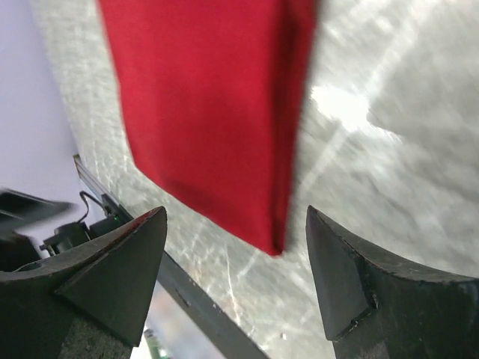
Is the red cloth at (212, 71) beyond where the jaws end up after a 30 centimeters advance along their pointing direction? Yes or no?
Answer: No.
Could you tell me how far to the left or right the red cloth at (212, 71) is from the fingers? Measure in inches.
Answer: Left 0.8 inches.
